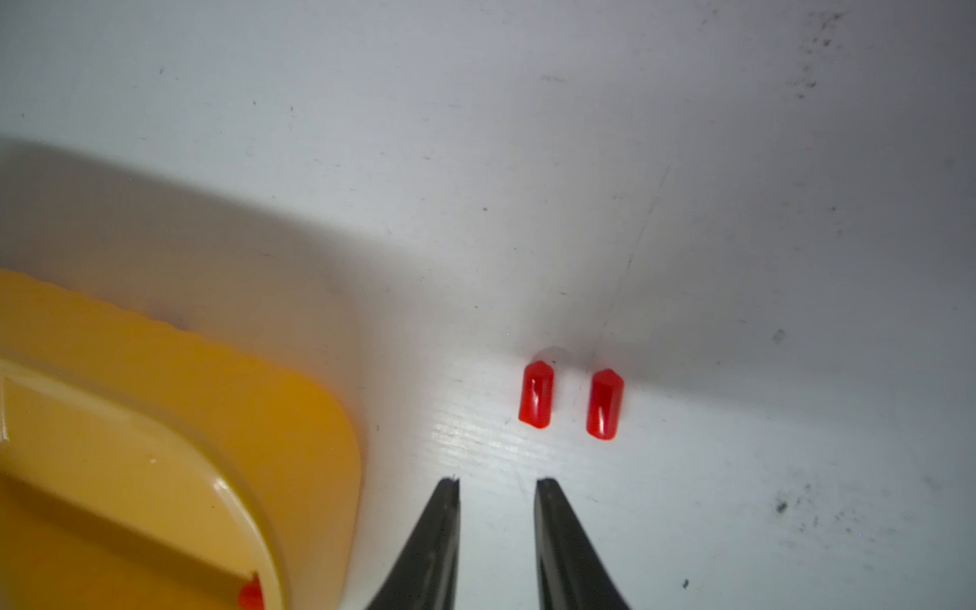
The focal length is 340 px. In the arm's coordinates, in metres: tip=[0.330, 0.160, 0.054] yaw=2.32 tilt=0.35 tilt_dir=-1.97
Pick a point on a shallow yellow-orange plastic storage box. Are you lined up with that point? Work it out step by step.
Shallow yellow-orange plastic storage box: pixel (113, 488)
Where the gripper would land: (508, 417)
Offset right in the picture ≈ -0.207 m
Offset up in the picture ≈ -0.052 m
Picture right, in the arm's axes = (cos(yaw), sin(yaw)) = (cos(2.32), sin(2.32)) = (-0.681, 0.732)
Picture up, in the arm's axes = (-sin(yaw), cos(yaw)) = (-0.732, -0.681)
Move = offset right × picture right + offset up × picture up = -0.207 × (-0.681, 0.732) + (-0.052) × (-0.732, -0.681) = (0.179, -0.116) m
Target = tip + move = (0.330, 0.160) + (0.179, -0.116) = (0.509, 0.044) m
Length of the move = √(0.179² + (-0.116)²) = 0.213 m
Lined up (within 0.02 m)? 0.213 ≥ 0.02, so no
